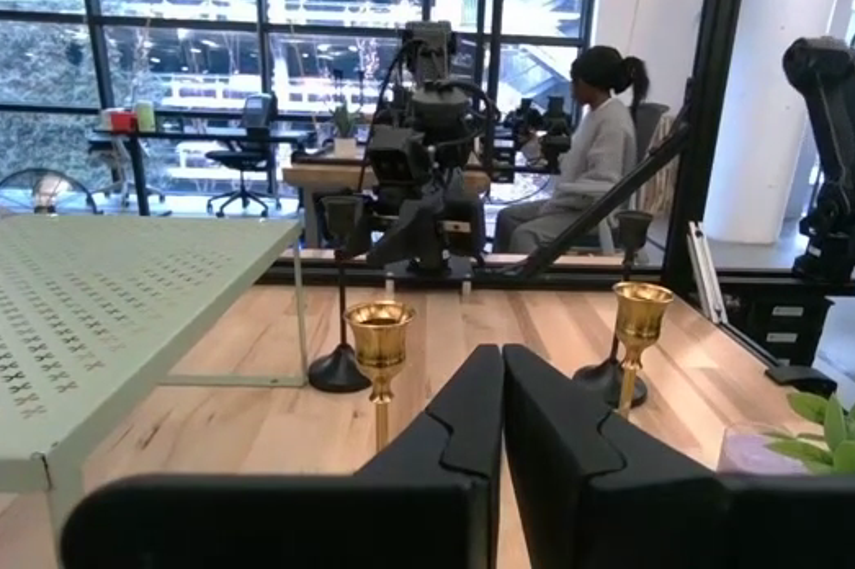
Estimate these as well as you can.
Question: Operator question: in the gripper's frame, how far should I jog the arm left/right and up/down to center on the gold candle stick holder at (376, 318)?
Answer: 4.7 cm to the left, 4.5 cm down.

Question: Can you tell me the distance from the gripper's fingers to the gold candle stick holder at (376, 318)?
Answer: 14.6 cm.

